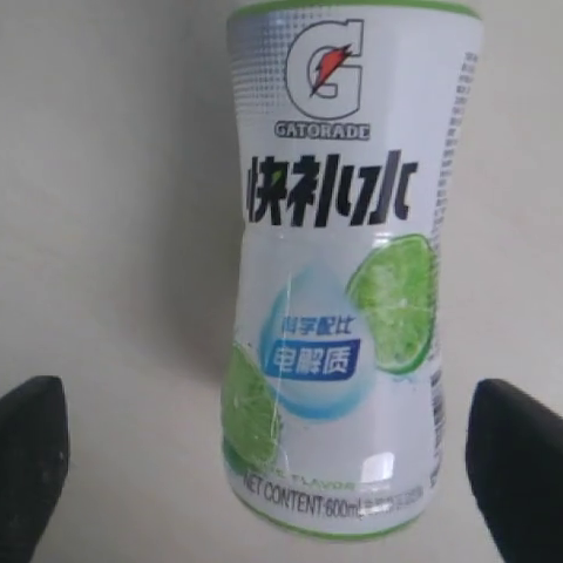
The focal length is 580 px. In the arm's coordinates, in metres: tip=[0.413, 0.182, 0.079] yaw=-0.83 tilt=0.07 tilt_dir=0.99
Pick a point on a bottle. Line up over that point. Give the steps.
Bottle: at (345, 270)
Spot straight below the gripper: (265, 337)
Error right in the picture ≈ 0.020 m
Error up in the picture ≈ 0.020 m
Picture right, in the arm's axes = (cos(yaw), sin(yaw)) = (cos(-0.83), sin(-0.83)) = (0.675, -0.738)
Picture up, in the arm's axes = (-sin(yaw), cos(yaw)) = (0.738, 0.675)
Move = error right × picture right + error up × picture up = 0.020 × (0.675, -0.738) + 0.020 × (0.738, 0.675) = (0.028, -0.001) m
Goal = tip + move = (0.413, 0.182) + (0.028, -0.001) = (0.441, 0.181) m
Distance to move = √(0.028² + (-0.001)²) = 0.028 m
Lined up before moving (within 0.02 m)? 0.028 ≥ 0.02, so no
